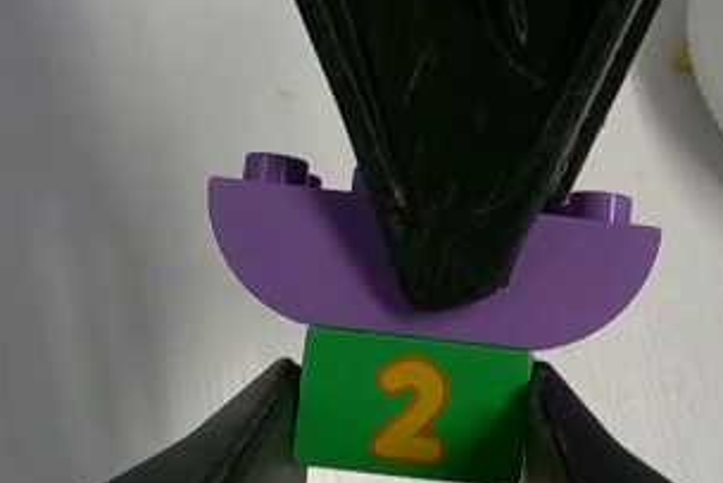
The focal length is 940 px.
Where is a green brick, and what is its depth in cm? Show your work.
Pixel: (400, 408)
Endpoints: (405, 474), (420, 339)
Size in the image = sqrt((420 - 405)^2 + (474 - 339)^2) = 136 px
True size ≈ 1.9 cm
Distance from the camera = focal length * true size / size in the image = 940 * 1.9 / 136 = 13.1 cm
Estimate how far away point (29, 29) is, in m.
0.302
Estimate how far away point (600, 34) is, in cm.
11.0
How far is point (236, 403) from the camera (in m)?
0.124
